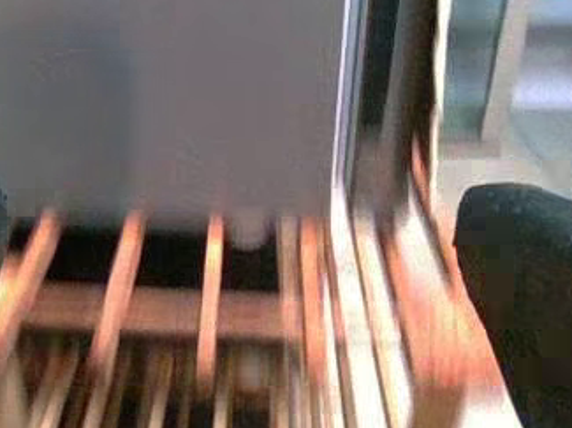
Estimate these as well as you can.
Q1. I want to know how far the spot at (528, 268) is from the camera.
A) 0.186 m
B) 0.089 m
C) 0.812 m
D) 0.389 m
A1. B

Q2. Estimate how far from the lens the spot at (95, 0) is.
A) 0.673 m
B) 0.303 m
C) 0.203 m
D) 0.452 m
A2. B

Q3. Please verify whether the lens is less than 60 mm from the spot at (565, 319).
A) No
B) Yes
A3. A

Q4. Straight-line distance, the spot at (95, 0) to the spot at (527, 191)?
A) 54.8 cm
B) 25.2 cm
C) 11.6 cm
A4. B

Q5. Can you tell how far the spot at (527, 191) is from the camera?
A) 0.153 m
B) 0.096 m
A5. B

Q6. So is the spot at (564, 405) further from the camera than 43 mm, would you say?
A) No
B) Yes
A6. B

